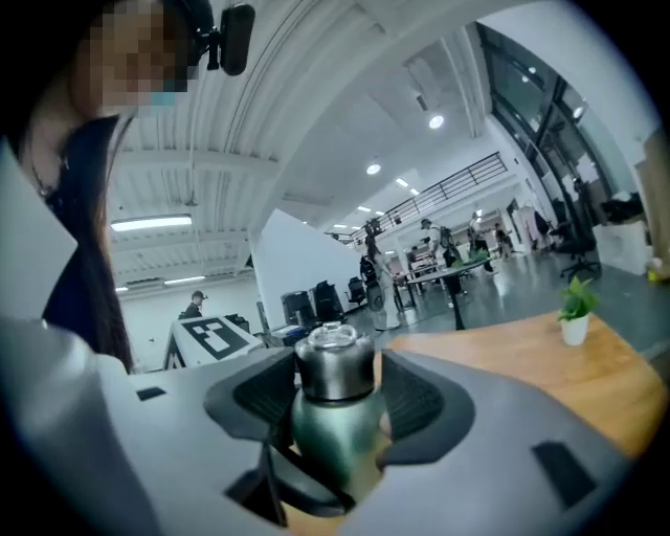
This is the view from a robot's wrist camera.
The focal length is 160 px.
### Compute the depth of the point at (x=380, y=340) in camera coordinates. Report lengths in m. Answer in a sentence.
The point at (x=380, y=340) has a depth from the camera of 2.17 m.

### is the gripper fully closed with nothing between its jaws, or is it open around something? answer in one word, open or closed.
open

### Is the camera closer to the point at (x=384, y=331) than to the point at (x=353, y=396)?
no

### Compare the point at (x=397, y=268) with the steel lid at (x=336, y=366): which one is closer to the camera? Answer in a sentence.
Comparing the point at (x=397, y=268) with the steel lid at (x=336, y=366), the nearer to the camera is the steel lid at (x=336, y=366).

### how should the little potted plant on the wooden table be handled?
hold the pot gently, keep it upright

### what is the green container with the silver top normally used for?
holding drinks

